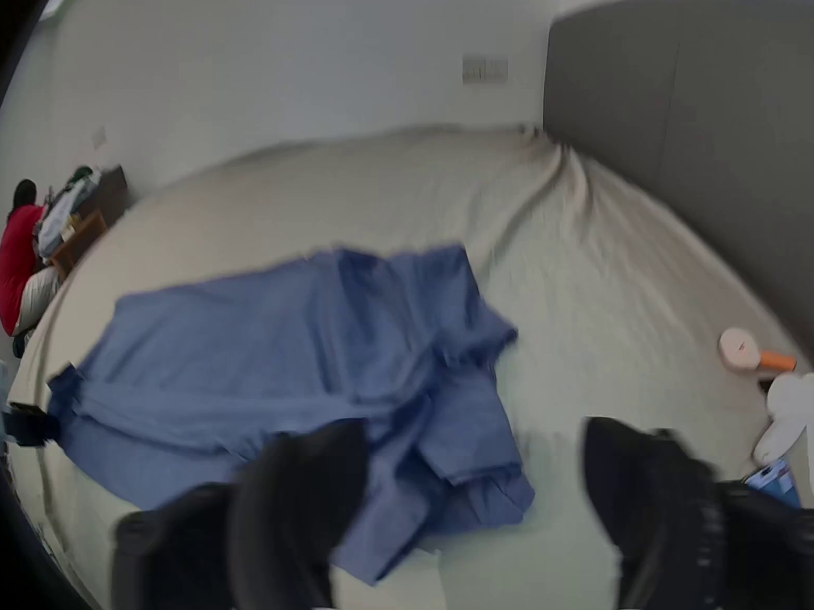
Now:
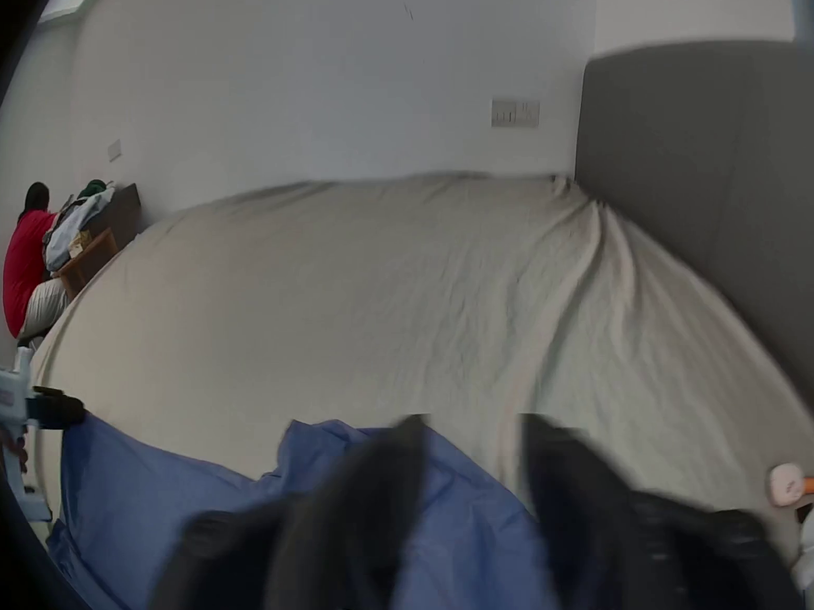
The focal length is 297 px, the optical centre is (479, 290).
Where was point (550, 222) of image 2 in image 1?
[515, 157]
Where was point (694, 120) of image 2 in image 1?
[638, 61]
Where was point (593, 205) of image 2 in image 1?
[557, 146]
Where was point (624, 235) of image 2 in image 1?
[581, 165]
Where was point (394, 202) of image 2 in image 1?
[373, 151]
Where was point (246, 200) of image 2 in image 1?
[233, 165]
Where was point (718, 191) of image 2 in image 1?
[660, 118]
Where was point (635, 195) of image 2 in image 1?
[593, 135]
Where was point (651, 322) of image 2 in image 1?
[599, 223]
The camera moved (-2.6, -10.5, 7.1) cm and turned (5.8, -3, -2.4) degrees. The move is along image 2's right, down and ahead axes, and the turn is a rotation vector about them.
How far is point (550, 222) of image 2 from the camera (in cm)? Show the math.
Same point in image 1: (515, 157)
Lens distortion: too large to triangulate
Estimated depth ≈ 69.1 cm
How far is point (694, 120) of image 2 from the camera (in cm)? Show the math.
Same point in image 1: (638, 61)
Lens distortion: too large to triangulate
Estimated depth ≈ 41.7 cm
